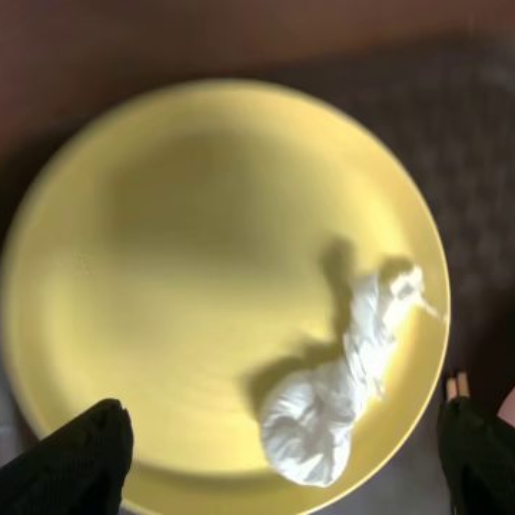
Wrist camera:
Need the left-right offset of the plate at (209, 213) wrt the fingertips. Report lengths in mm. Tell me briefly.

About 33 mm left.

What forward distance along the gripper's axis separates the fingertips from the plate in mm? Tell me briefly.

Roughly 131 mm.

